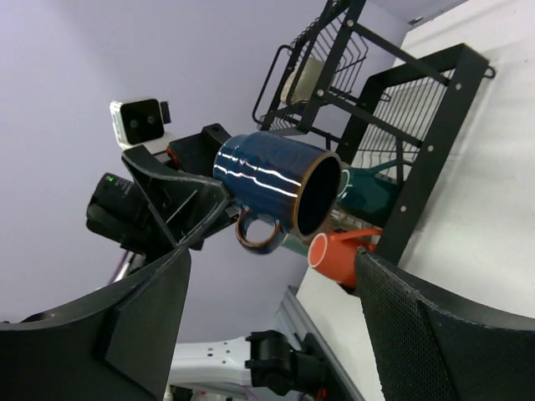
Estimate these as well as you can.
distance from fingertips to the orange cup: 358 millimeters
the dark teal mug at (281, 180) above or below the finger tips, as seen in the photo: above
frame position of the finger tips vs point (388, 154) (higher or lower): lower
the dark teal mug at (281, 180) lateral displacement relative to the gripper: right by 6 millimeters
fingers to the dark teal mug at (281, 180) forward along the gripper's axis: 63 millimeters
